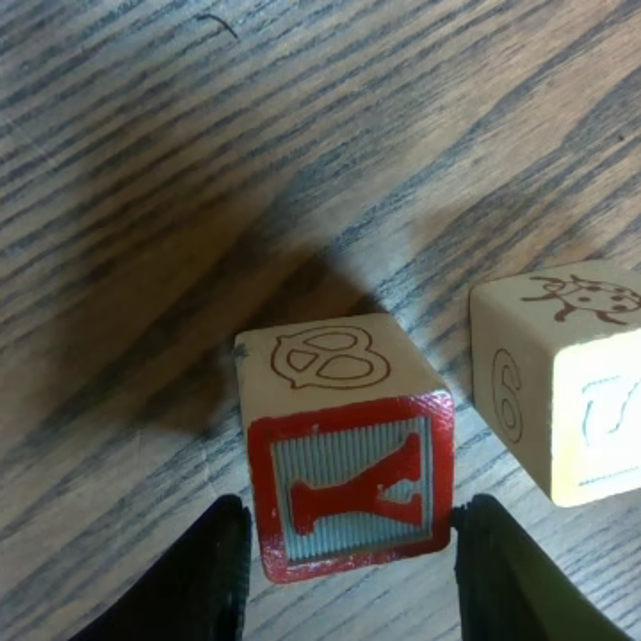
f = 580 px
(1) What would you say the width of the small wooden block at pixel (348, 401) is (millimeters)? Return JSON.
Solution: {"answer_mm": 29}
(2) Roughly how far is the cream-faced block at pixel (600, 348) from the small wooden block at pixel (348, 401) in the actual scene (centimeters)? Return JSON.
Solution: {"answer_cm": 3.8}
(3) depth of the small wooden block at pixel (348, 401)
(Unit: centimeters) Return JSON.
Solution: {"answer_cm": 8.1}
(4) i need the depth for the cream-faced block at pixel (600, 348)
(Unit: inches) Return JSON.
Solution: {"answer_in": 3.3}
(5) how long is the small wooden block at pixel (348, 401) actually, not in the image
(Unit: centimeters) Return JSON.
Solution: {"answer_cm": 4.1}
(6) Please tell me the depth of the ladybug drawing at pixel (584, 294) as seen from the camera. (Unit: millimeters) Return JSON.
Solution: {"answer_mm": 97}
